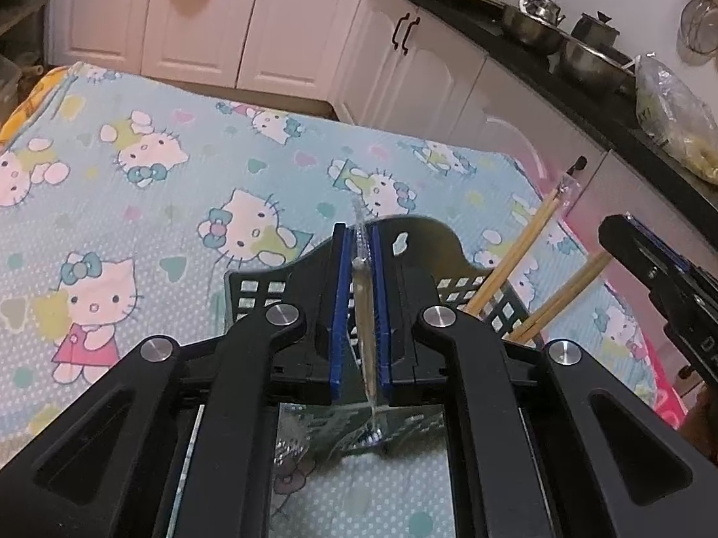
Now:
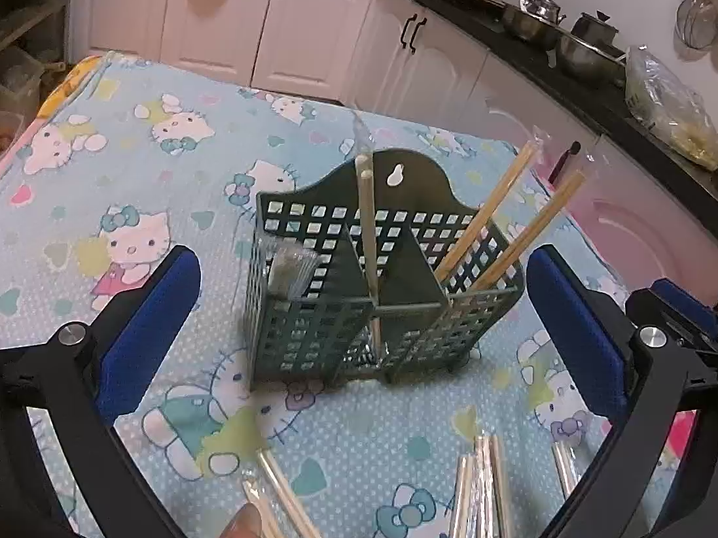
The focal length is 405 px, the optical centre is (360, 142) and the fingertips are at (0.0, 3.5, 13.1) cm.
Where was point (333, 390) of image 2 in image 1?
[326, 469]
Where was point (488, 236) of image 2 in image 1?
[503, 300]
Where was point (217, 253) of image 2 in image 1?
[190, 310]
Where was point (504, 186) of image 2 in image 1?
[525, 243]
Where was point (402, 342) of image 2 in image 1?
[404, 424]
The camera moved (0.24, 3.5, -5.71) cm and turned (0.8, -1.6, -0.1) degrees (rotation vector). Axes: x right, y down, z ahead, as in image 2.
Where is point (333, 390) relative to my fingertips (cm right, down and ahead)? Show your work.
In image 1: (326, 469)
Lens distortion: too large to triangulate
Depth by eye ~ 25.2 cm
Right of the camera ~ -2.0 cm
Down from the camera ~ 18.0 cm
From the fingertips = (right, down, depth) - fingertips = (-2.0, 18.0, 25.2) - (0.0, 3.5, 13.1) = (-2.0, 14.5, 12.1) cm
If I closed now, would that point be between the fingertips? no
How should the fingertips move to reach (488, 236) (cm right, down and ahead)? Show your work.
In image 1: (503, 300)
Lens distortion: too large to triangulate
Depth by eye ~ 28.8 cm
Right of the camera ~ 9.6 cm
Down from the camera ~ 7.1 cm
From the fingertips = (right, down, depth) - fingertips = (9.6, 7.1, 28.8) - (0.0, 3.5, 13.1) = (9.6, 3.6, 15.7) cm
If I closed now, would that point be between the fingertips? no
